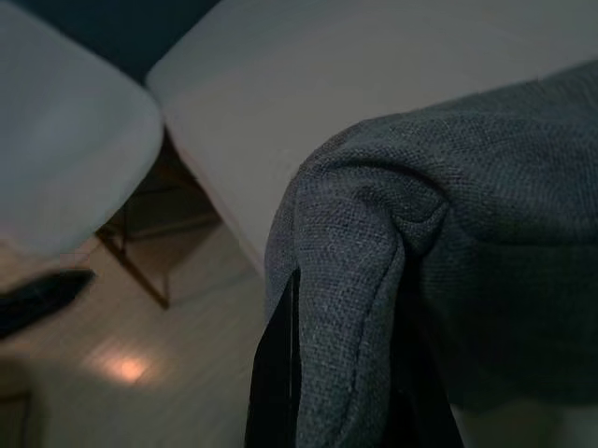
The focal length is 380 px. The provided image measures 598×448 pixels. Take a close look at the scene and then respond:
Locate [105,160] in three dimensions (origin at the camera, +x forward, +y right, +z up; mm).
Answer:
(817, -409, 127)

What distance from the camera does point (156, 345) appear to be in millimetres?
1025

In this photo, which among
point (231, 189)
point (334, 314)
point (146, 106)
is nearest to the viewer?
point (334, 314)

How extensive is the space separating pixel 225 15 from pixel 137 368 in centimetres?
92.1

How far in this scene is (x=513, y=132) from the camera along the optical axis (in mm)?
75

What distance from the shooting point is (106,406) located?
96.7 centimetres

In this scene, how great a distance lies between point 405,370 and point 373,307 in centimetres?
1.3

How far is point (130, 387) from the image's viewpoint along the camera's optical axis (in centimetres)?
97.5

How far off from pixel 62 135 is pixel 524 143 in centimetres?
102.5

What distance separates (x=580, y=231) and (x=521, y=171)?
0.63 inches

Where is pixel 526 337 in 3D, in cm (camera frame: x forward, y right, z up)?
(9.8, 6.0, -3.1)

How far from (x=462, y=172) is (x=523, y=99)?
4.1 cm

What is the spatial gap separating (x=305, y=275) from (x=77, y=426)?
3.842 ft

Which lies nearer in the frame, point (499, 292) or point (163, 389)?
point (499, 292)

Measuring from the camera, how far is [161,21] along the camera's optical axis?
924 mm

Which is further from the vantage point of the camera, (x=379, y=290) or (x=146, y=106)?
(x=146, y=106)

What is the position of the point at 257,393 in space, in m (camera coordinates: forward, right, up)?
(0.066, -0.007, -0.030)

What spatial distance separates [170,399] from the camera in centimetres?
91.9

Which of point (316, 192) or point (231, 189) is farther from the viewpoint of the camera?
point (231, 189)

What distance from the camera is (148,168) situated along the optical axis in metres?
0.78

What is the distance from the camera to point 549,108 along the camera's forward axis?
8.7 cm

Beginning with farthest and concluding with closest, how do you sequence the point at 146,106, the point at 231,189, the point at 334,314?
the point at 146,106 > the point at 231,189 > the point at 334,314

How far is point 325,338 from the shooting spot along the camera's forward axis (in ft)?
0.21
